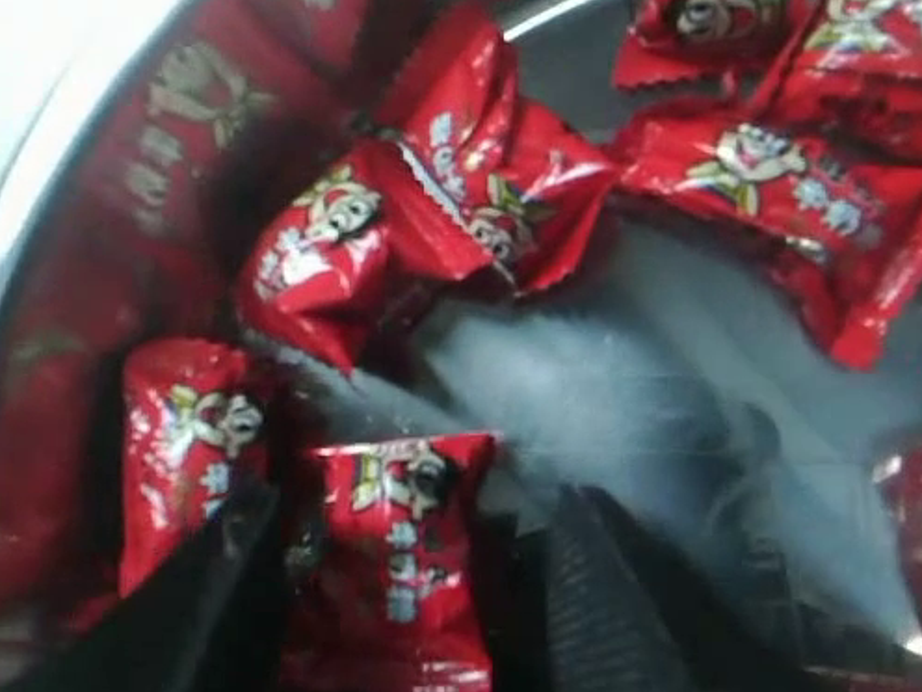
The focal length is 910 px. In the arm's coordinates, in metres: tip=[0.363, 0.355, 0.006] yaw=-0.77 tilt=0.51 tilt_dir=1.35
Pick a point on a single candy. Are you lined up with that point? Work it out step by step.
Single candy: pixel (389, 592)
Where the gripper would land: (422, 548)
Gap right in the picture ≈ -0.004 m
Gap up in the picture ≈ -0.006 m
Picture right, in the arm's axes = (cos(yaw), sin(yaw)) = (cos(-0.77), sin(-0.77)) = (0.718, -0.696)
Picture up, in the arm's axes = (-sin(yaw), cos(yaw)) = (0.696, 0.718)
Move = gap right × picture right + gap up × picture up = -0.004 × (0.718, -0.696) + (-0.006) × (0.696, 0.718) = (-0.007, -0.002) m
Target = tip + move = (0.363, 0.355) + (-0.007, -0.002) = (0.356, 0.353) m
Distance to move = √((-0.007)² + (-0.002)²) = 0.007 m
Lined up (within 0.02 m)? 0.007 < 0.02, so yes
